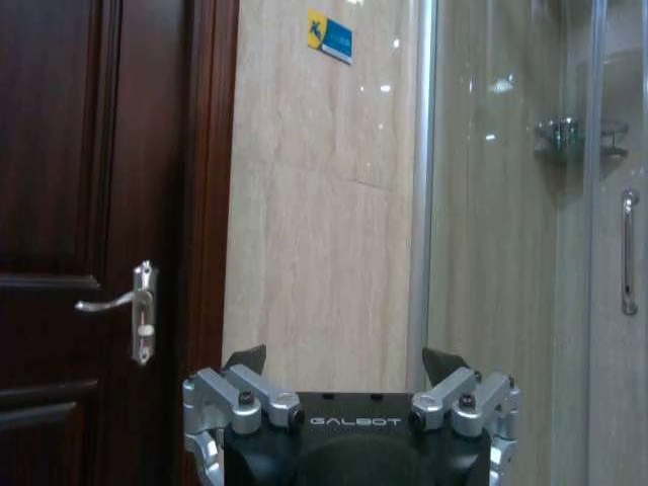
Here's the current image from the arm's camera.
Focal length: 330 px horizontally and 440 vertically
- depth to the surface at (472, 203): 81.0 cm
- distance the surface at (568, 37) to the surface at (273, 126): 58.1 cm
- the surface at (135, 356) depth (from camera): 62.7 cm
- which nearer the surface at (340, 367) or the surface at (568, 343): the surface at (568, 343)
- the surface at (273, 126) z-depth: 68.9 cm
